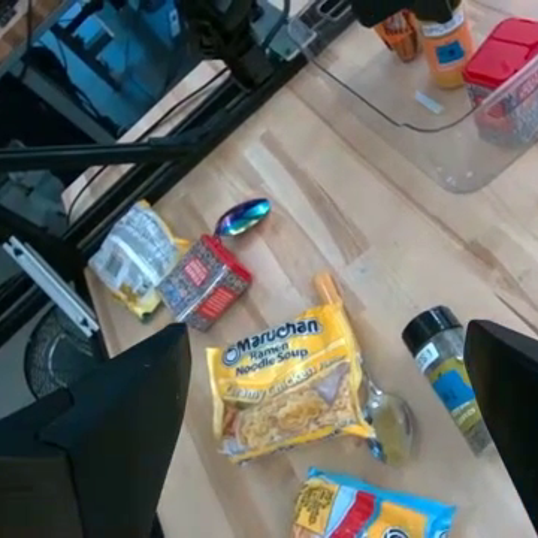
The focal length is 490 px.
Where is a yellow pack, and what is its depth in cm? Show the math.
Position in the image: (287, 372)
Edge pixels: (273, 327), (296, 444)
Size in pixels = sqrt((296 - 273)^2 + (444 - 327)^2) = 119 px
Actual size ≈ 10.3 cm
Distance = focal length * actual size / size in pixels = 490 * 10.3 / 119 = 42.4 cm
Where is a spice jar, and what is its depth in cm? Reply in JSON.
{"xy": [434, 334], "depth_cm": 35.7}
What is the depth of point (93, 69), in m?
2.60
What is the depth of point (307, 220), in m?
0.52
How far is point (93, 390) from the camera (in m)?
0.07
